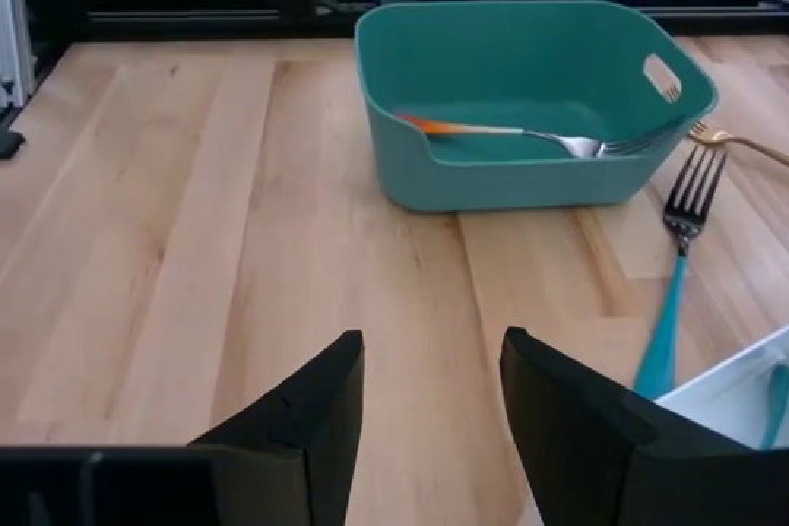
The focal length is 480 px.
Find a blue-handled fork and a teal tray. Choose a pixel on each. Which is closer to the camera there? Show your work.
Blue-handled fork: pixel (690, 199), depth ≈ 32.5 cm
Teal tray: pixel (531, 65), depth ≈ 36.8 cm
Depths: 32.5 < 36.8
Answer: blue-handled fork
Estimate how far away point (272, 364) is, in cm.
24.0
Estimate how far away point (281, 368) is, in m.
0.239
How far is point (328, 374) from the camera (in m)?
0.080
